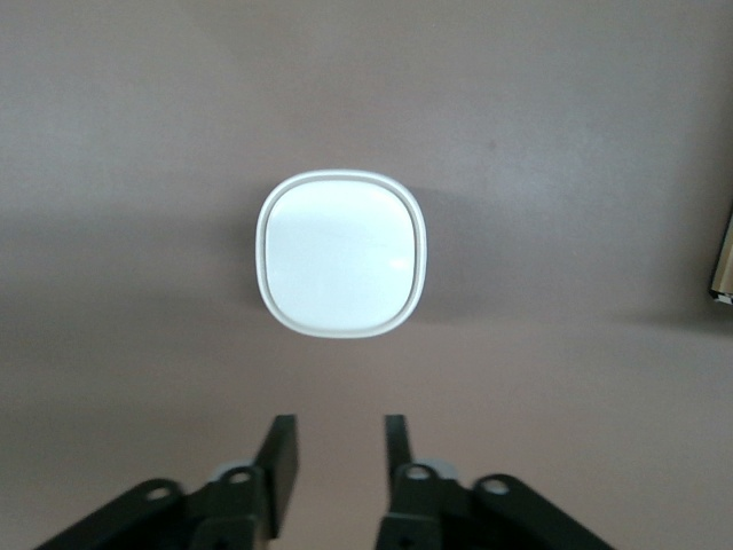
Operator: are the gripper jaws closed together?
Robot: No, they're open.
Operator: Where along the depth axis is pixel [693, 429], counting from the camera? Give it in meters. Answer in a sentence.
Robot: I'd estimate 0.506m.
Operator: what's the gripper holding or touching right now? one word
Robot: Nothing
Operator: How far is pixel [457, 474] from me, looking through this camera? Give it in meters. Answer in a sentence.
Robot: Its depth is about 0.519m.
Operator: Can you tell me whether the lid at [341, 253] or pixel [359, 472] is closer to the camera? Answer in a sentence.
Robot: The lid at [341, 253] is nearer.
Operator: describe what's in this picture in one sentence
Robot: A white rounded-square object with a raised rim sits on a plain grey-brown surface, with two black gripper fingers at the bottom and part of a tan, dark-edged object at the right edge.
